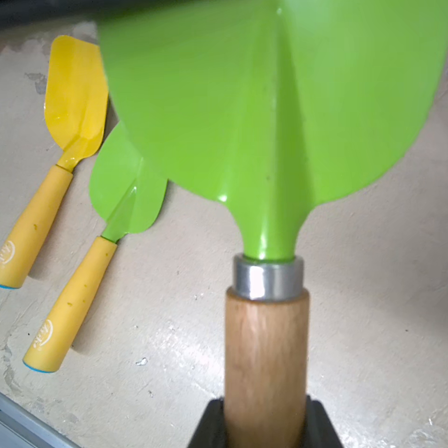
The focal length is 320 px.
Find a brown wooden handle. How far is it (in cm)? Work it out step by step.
Position in the image: (264, 406)
Endpoints: (223, 406), (305, 408)
Apparent span = sqrt((305 - 223)^2 + (408 - 406)^2) = 82 px
Physical span ≈ 2.0 cm
Distance from the camera = focal length * physical span / apparent span = 320 * 2.0 / 82 = 7.8 cm
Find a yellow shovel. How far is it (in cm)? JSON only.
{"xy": [77, 82], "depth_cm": 27.6}
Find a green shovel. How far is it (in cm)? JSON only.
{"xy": [286, 68], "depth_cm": 6.6}
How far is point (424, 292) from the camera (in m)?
0.218
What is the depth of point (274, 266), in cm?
7.4
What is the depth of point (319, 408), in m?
0.089
